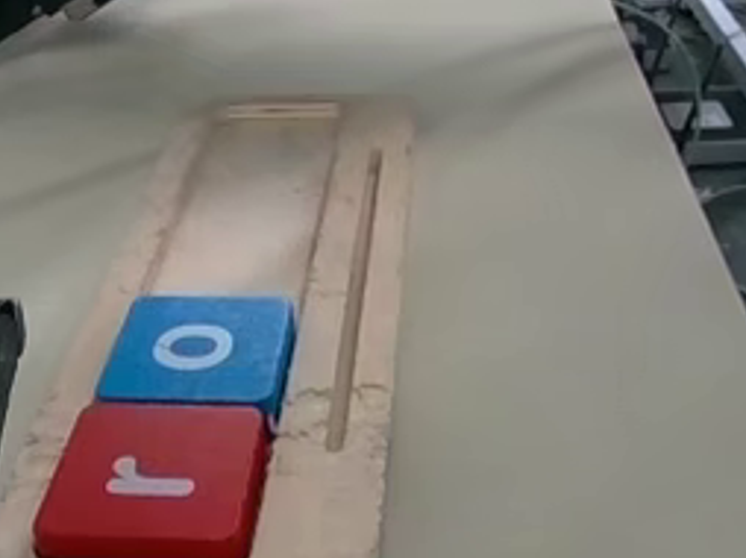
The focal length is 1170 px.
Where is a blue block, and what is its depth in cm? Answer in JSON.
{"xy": [189, 348], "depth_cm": 20.0}
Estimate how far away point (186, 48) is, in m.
0.353
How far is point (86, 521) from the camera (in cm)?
16.7
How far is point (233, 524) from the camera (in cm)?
16.5
